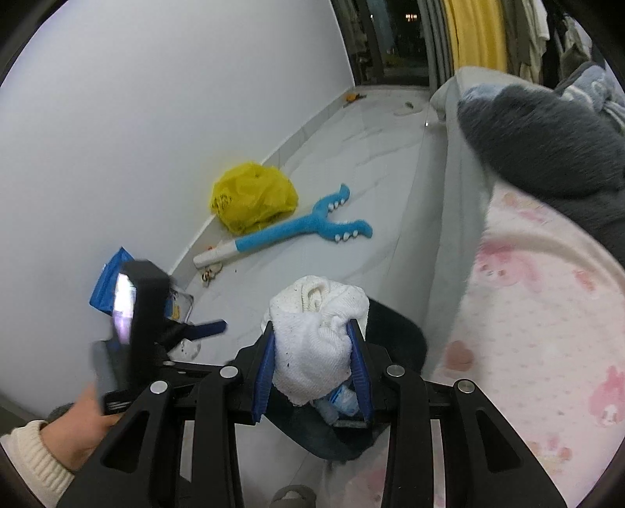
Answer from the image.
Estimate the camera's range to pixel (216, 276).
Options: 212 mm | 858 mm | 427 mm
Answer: 858 mm
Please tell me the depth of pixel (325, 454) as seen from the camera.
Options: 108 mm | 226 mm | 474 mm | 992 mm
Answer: 226 mm
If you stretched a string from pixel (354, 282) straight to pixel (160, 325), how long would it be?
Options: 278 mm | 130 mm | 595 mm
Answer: 595 mm
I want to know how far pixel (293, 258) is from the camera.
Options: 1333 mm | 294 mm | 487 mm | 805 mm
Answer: 805 mm
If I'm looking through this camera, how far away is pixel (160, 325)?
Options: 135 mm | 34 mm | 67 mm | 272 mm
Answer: 135 mm
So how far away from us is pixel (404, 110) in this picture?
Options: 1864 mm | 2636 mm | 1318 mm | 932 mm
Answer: 1318 mm
